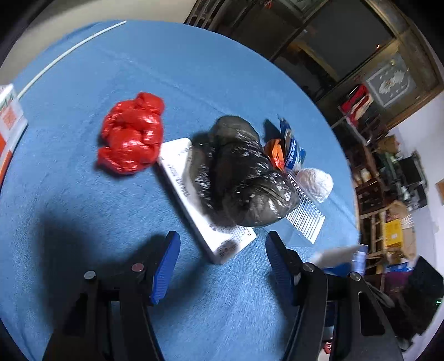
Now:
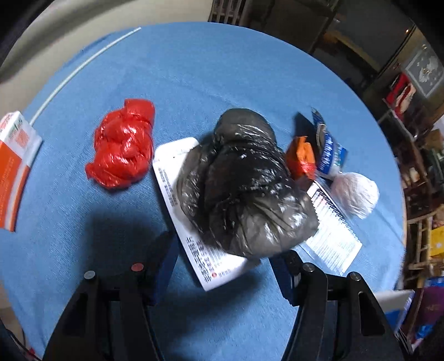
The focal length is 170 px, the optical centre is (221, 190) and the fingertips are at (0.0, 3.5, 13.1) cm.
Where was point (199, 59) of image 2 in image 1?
[184, 64]
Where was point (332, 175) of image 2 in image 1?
[295, 170]
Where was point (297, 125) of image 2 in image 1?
[266, 129]
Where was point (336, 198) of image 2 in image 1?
[302, 186]
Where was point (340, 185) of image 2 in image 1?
[302, 177]
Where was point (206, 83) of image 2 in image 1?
[193, 88]
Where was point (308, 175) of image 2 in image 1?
[280, 169]
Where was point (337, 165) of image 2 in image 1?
[299, 162]
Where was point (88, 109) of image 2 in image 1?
[81, 96]
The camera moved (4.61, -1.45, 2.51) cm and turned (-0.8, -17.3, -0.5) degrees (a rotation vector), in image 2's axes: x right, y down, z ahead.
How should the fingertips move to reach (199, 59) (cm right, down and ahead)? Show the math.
In image 1: (184, 64)
Lens distortion: too large to triangulate
Depth ≈ 20.9 cm
Right of the camera ≈ -3.5 cm
Down from the camera ≈ -20.7 cm
From the fingertips = (right, down, depth) - fingertips = (-3.5, -20.7, 20.9) - (0.0, 3.5, 13.1) = (-3.5, -24.2, 7.8) cm
Would closing now pinch that exact spot? no
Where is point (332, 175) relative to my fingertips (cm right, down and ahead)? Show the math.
In image 1: (295, 170)
Lens distortion: too large to triangulate
Depth ≈ 15.7 cm
Right of the camera ≈ 12.1 cm
Down from the camera ≈ -1.7 cm
From the fingertips = (right, down, depth) - fingertips = (12.1, -1.7, 15.7) - (0.0, 3.5, 13.1) = (12.1, -5.2, 2.6) cm
Would closing now pinch that exact spot? no
